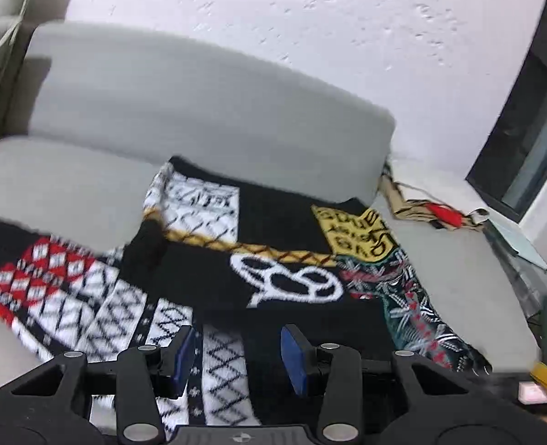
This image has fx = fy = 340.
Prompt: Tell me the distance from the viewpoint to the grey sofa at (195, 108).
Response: About 63.3 centimetres

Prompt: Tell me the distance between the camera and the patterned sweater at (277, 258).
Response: About 45.6 centimetres

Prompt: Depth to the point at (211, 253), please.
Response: About 42.3 centimetres

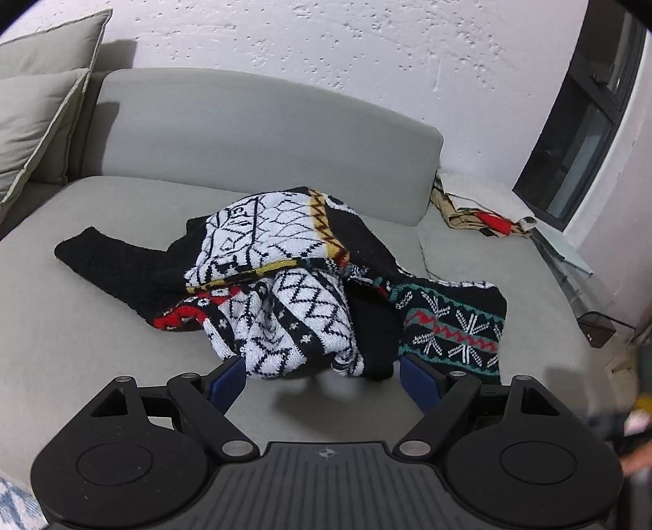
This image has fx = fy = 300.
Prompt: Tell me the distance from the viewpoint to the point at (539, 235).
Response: About 81.9 centimetres

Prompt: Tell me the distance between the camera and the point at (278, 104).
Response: About 53.9 centimetres

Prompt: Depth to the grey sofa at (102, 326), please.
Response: About 26.7 centimetres

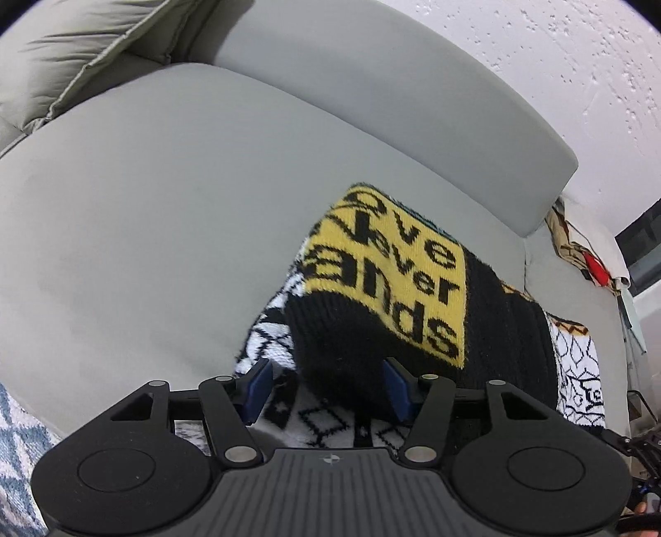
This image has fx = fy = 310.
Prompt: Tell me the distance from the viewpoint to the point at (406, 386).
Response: About 10.9 centimetres

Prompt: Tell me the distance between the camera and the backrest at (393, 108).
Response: About 48.4 centimetres

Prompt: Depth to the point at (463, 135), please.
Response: About 49.2 centimetres

